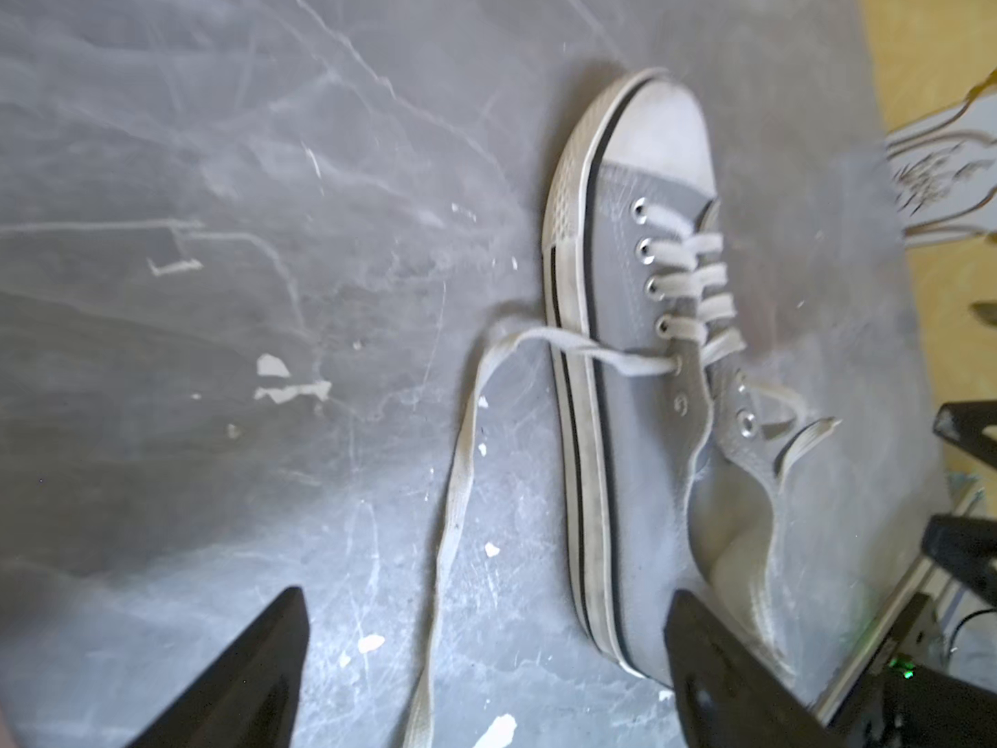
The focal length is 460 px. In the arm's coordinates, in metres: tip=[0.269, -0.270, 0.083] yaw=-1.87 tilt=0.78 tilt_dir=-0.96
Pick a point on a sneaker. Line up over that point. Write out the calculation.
Sneaker: at (675, 462)
Spot straight below the gripper: (363, 531)
Gap right in the picture ≈ 0.124 m
Gap up in the picture ≈ 0.019 m
Picture right, in the arm's axes = (cos(yaw), sin(yaw)) = (cos(-1.87), sin(-1.87)) = (-0.295, -0.956)
Picture up, in the arm's axes = (-sin(yaw), cos(yaw)) = (0.956, -0.295)
Move = gap right * picture right + gap up * picture up = 0.124 * (-0.295, -0.956) + 0.019 * (0.956, -0.295) = (-0.018, -0.124) m
Target = tip + move = (0.269, -0.270) + (-0.018, -0.124) = (0.251, -0.394) m
Length of the move = sqrt((-0.018)^2 + (-0.124)^2) = 0.125 m
Already lined up (within 0.02 m)? 0.125 >= 0.02, so no
